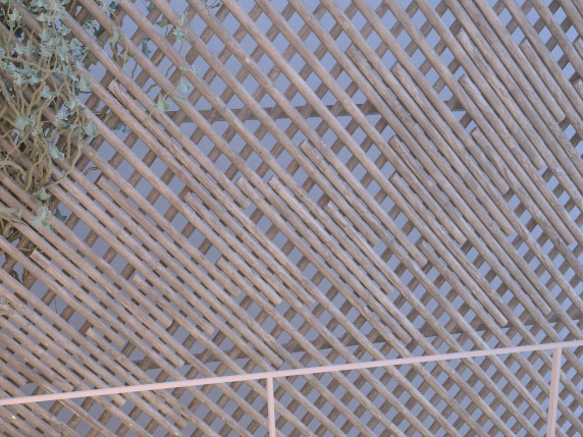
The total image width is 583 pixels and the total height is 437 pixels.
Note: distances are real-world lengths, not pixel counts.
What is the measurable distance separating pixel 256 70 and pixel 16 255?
0.98 metres

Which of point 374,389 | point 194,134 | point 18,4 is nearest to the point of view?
point 18,4

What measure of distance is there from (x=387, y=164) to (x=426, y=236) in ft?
4.26

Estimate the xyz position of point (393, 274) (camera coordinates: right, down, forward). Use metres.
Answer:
(0.38, 0.20, 3.35)

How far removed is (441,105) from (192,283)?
1075 millimetres

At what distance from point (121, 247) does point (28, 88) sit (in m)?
0.52

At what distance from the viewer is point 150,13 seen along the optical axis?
3.14 m

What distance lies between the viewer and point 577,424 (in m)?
3.65

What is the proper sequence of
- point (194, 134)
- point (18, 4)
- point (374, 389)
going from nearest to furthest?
point (18, 4), point (194, 134), point (374, 389)

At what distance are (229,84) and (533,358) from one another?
1.60 metres

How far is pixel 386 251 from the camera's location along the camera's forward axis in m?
3.42

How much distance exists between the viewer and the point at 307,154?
3.25 m

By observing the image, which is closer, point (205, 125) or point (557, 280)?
point (205, 125)

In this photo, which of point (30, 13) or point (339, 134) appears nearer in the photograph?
point (30, 13)

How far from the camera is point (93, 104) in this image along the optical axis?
306 cm

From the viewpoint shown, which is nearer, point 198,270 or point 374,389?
point 198,270

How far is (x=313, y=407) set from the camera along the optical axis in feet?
10.6

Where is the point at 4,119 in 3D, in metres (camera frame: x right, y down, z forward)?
(-0.88, -0.28, 2.90)

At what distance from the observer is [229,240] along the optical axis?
124 inches

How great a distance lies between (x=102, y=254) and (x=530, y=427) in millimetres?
2161

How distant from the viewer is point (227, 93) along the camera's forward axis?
126 inches

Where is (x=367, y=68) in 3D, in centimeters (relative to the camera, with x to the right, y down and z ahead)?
(25, -45, 332)

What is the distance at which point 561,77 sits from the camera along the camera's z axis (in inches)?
141
